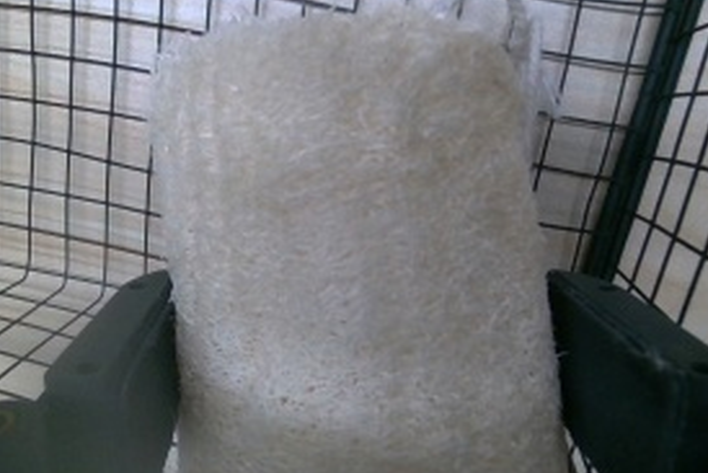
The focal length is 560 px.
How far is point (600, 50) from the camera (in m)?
0.13
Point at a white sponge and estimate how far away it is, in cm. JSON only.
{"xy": [373, 448], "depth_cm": 7.6}
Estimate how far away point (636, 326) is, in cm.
7.6
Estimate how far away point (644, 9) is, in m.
0.12
